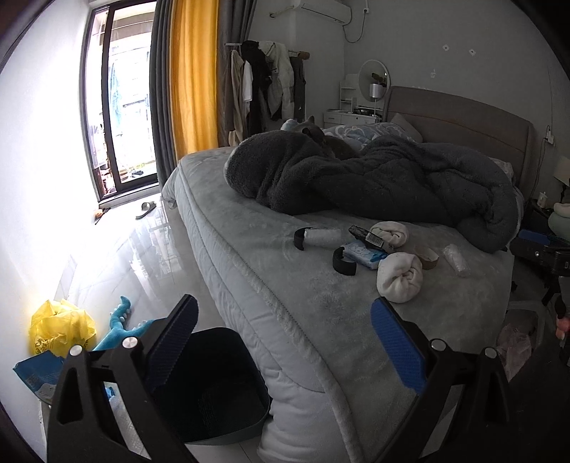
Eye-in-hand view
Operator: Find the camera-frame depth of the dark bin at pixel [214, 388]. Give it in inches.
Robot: 19.4 in.
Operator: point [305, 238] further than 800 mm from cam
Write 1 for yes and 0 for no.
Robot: 0
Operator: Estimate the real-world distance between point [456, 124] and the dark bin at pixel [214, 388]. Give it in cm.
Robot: 231.3 cm.
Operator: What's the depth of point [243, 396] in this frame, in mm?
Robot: 486 mm.
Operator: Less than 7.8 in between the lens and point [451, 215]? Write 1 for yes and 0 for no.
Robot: 0
